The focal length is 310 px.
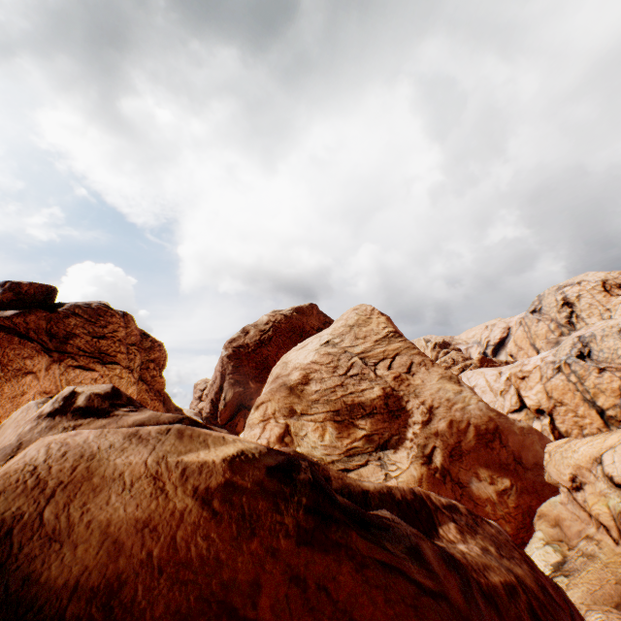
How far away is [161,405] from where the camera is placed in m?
32.9

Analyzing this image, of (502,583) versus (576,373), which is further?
(576,373)

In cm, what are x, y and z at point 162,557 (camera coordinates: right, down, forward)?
(-144, 240, 301)

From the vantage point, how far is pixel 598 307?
237 feet

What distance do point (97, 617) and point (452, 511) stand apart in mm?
8625

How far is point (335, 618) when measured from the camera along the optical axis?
3.03 m

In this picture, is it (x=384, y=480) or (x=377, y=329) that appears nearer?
(x=384, y=480)

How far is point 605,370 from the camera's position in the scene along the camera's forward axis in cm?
3678

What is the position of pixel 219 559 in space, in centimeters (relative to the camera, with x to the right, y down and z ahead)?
(-90, 247, 308)

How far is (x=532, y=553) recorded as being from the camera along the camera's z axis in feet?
57.9

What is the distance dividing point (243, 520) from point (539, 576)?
7.85 meters

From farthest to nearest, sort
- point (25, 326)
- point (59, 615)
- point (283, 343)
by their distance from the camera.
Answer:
point (283, 343)
point (25, 326)
point (59, 615)

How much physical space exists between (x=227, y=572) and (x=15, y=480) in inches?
104

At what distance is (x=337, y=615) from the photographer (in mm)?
3049

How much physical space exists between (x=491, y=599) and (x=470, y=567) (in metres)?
0.53

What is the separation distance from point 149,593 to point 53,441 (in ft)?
8.00

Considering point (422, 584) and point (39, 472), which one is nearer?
point (39, 472)

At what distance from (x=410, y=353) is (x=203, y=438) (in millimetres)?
32705

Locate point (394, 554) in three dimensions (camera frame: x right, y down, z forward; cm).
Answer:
(116, 338, 430)

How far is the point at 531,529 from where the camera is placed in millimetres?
22484

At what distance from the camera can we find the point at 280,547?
3.27 m

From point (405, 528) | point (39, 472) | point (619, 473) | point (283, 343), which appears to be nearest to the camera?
point (39, 472)

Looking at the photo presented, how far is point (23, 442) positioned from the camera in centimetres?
626
